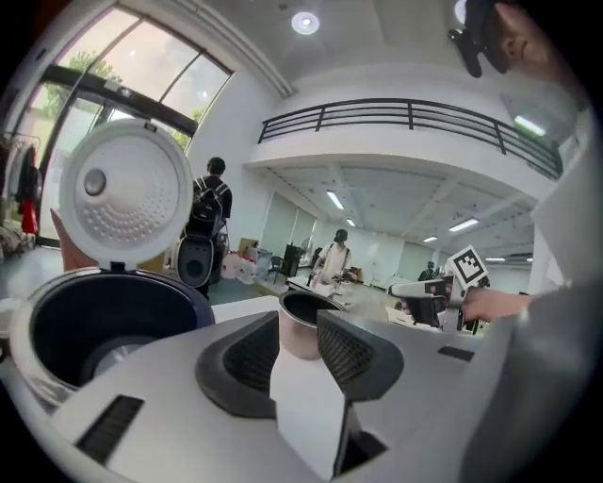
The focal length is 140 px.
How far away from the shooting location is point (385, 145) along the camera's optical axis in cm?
145.4

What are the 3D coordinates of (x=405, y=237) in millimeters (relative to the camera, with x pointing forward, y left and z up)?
(4929, -4399, 161)

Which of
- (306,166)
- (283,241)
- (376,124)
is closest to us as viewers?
(376,124)

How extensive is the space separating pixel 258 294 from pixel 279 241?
2458mm

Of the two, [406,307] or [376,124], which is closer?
[406,307]

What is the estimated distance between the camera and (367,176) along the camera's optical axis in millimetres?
2548

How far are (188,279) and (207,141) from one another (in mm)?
2615

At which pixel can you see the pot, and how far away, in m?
(310, 303), 0.540 m

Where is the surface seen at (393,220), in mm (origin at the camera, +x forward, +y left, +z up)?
(4309, -3315, 722)

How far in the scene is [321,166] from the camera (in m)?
2.71

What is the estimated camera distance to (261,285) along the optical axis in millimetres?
2893

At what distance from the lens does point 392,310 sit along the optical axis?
1.61 metres

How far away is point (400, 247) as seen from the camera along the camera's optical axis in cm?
496.7

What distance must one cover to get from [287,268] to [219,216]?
3.41 metres

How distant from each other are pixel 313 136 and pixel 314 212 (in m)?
3.89

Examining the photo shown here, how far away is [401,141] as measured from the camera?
134.7 centimetres

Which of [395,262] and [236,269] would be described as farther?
[395,262]

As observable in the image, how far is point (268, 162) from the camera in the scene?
2576 millimetres
